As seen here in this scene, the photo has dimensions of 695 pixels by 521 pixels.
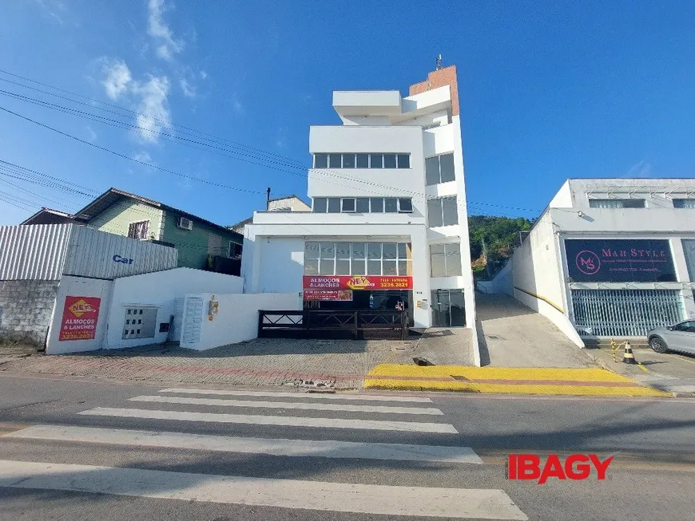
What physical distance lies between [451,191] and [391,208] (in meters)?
4.48

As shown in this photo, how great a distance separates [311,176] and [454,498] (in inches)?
873

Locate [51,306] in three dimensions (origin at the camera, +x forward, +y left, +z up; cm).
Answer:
(1154, 1123, -176)

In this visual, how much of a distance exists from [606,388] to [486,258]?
39.4m

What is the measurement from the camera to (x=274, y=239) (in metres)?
21.8

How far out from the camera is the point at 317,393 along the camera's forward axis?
7.99m

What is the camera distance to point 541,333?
15.5 metres

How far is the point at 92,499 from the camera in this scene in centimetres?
301

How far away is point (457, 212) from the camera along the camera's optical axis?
2175 cm

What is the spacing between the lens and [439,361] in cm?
1253

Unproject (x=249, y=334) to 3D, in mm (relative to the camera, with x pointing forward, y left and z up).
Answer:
(16016, 5153, -3912)

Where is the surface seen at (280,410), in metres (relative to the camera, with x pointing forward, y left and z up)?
(6.17, 1.35, -3.05)

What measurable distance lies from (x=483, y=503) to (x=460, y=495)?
23cm

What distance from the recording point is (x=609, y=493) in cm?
337

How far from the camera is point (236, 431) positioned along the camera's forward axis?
4918mm

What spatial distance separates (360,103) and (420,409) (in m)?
25.7

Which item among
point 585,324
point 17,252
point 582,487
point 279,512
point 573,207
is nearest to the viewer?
point 279,512

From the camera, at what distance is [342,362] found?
467 inches

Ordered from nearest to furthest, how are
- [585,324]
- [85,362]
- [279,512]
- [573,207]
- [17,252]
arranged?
1. [279,512]
2. [85,362]
3. [17,252]
4. [585,324]
5. [573,207]

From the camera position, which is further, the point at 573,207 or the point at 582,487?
the point at 573,207

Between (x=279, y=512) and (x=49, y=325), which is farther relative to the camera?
(x=49, y=325)

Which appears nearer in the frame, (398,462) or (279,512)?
(279,512)

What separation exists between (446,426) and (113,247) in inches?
589
